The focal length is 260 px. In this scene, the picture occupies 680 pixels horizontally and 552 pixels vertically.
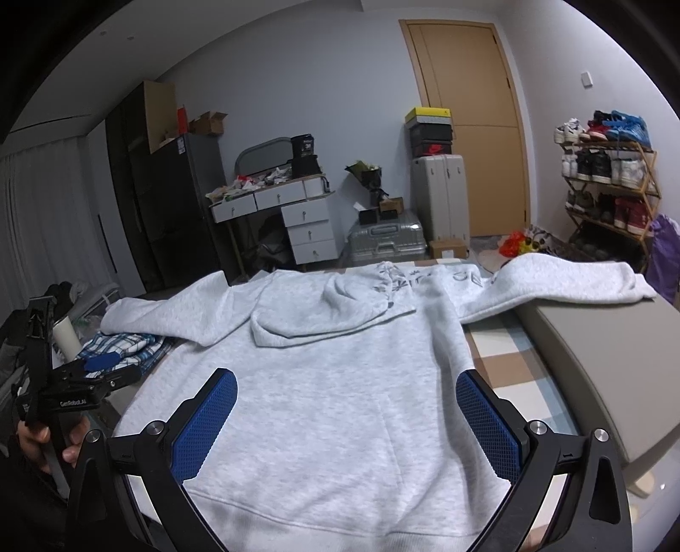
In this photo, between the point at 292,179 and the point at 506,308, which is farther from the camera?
the point at 292,179

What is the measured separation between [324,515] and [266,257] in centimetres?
195.7

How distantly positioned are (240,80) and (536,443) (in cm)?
272.0

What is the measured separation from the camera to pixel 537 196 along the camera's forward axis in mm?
1720

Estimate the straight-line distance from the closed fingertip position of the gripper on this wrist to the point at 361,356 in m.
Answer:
0.246

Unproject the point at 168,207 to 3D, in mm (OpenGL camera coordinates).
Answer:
(-1516, 750, -1767)

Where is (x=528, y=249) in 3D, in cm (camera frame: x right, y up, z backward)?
(119.1, 30.2, -140.8)

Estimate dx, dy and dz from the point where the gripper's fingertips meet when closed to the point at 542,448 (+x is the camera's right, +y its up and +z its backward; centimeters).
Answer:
(5.5, -0.8, 7.9)

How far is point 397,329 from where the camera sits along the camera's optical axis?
425 mm

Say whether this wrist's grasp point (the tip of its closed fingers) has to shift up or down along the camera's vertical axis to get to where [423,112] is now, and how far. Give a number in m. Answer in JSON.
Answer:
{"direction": "up", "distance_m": 1.238}

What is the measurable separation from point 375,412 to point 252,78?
8.530 ft

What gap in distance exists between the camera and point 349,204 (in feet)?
6.762

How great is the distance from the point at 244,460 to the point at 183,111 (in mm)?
2672

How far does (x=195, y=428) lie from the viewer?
0.068 m

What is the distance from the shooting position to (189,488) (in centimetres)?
18.5

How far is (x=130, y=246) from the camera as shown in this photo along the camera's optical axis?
200.8 cm

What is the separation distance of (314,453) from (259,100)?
247.6 centimetres

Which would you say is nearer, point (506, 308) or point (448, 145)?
point (506, 308)

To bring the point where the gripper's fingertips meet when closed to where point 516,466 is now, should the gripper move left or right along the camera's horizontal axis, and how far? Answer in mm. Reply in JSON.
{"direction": "right", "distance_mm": 48}

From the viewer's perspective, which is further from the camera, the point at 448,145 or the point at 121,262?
the point at 121,262

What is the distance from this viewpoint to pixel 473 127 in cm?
161.5

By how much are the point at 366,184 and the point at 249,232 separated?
108.8 cm

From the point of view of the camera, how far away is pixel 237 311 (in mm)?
567

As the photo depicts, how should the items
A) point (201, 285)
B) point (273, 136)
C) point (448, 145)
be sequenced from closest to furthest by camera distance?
point (201, 285), point (448, 145), point (273, 136)

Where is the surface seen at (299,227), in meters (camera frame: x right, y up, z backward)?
(-0.330, 0.473, -1.787)

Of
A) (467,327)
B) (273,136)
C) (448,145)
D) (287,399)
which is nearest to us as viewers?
(287,399)

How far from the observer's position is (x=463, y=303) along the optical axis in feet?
1.451
